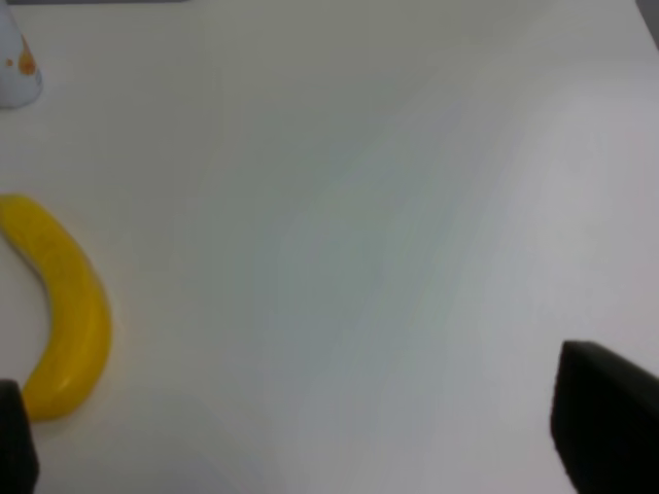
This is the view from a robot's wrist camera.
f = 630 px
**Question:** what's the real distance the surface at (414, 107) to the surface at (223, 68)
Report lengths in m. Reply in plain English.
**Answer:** Close to 0.169 m.

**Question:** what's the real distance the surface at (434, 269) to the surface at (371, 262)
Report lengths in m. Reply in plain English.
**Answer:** Close to 0.044 m.

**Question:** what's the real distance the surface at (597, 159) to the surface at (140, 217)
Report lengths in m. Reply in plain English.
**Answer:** Close to 0.350 m.

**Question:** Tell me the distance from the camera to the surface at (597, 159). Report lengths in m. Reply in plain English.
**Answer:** Estimated at 0.495 m.

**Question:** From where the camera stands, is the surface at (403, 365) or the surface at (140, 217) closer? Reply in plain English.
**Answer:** The surface at (403, 365) is in front.

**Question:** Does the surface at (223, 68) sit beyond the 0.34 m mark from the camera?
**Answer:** yes

